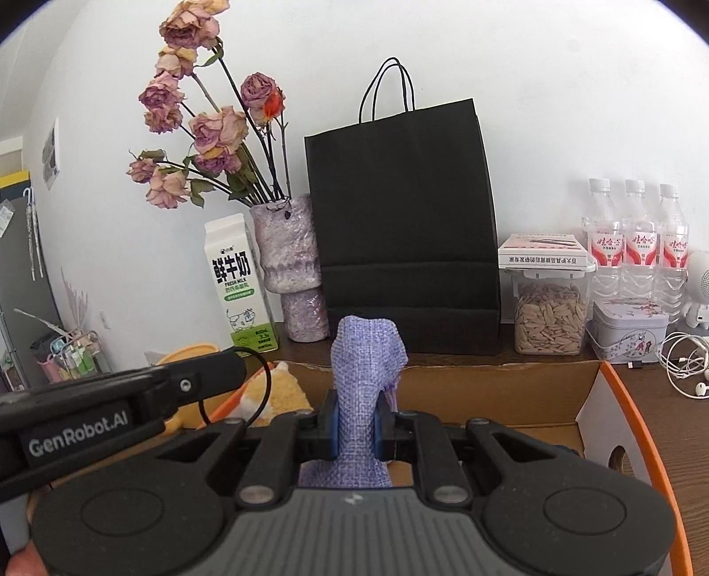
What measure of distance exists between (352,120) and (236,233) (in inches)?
10.51

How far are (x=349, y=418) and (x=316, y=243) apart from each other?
1.362 feet

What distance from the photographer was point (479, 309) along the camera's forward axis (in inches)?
15.87

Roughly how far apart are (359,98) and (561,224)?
14.91 inches

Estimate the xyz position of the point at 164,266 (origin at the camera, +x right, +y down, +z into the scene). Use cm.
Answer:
(-56.6, -15.9, 85.3)

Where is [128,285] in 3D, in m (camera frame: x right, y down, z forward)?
(-0.838, -0.130, 1.005)

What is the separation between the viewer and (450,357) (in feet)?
1.429

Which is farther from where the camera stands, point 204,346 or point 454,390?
point 204,346

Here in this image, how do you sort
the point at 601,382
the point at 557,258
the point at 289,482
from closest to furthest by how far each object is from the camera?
the point at 289,482
the point at 601,382
the point at 557,258

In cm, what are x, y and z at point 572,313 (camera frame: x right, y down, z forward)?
(26.8, -0.9, 34.4)

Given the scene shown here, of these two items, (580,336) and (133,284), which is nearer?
(580,336)

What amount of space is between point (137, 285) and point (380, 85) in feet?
3.311

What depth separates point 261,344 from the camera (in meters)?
0.543

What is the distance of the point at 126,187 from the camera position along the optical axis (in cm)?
82.0

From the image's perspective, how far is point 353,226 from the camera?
44.5 centimetres

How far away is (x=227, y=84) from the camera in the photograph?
1.752ft

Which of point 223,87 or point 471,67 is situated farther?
point 223,87

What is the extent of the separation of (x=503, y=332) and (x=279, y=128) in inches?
20.61

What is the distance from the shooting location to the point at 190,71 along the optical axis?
360 millimetres

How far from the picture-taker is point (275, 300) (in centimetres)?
60.0

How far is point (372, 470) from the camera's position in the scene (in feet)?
0.357

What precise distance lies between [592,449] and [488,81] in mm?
489

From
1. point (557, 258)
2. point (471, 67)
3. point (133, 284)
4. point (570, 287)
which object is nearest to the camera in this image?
point (557, 258)
